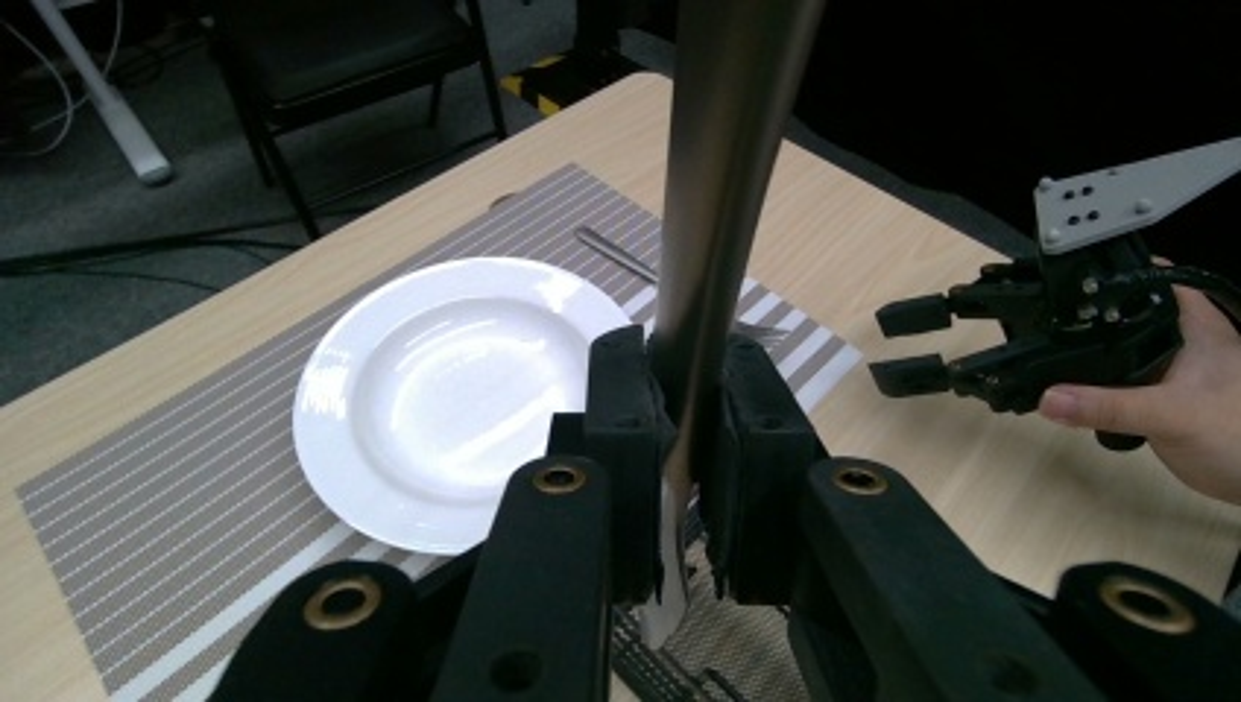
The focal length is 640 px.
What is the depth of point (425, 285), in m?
0.431
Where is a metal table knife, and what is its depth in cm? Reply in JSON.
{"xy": [724, 176], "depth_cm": 6.4}
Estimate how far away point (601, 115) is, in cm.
61.7
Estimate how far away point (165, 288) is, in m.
1.291
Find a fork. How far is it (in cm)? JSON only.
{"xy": [630, 261], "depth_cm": 49.4}
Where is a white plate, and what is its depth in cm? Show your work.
Pixel: (440, 396)
Endpoints: (341, 520), (536, 260)
Size in pixels = sqrt((536 - 341)**2 + (520 - 260)**2) = 325 px
Actual size ~ 20.7 cm
Distance from the camera = focal length * actual size / size in pixels = 640 * 20.7 / 325 = 40.8 cm
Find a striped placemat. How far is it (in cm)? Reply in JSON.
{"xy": [144, 495], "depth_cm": 37.0}
